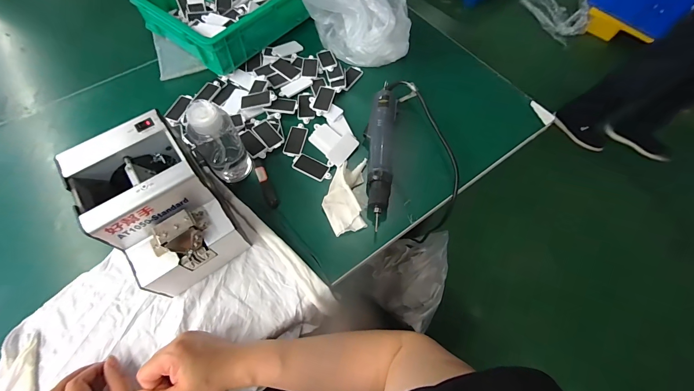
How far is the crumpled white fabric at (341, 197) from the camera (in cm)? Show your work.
Edges: (343, 162), (343, 233)
Actual size ≈ 11.4 cm
Size in the image = 233 - 162 = 71 px
Focal length ≈ 300 px
Depth = focal length * actual size / size in the image = 300 * 11.4 / 71 = 48.2 cm
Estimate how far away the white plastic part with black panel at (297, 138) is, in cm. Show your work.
Edges: (301, 124), (290, 156)
Actual size ≈ 6.2 cm
Size in the image = sqrt((301 - 290)^2 + (156 - 124)^2) = 34 px
Depth = focal length * actual size / size in the image = 300 * 6.2 / 34 = 54.7 cm
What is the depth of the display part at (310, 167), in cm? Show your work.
Edges: (294, 159), (326, 175)
Actual size ≈ 6.2 cm
Size in the image = sqrt((326 - 294)^2 + (175 - 159)^2) = 36 px
Depth = focal length * actual size / size in the image = 300 * 6.2 / 36 = 51.7 cm
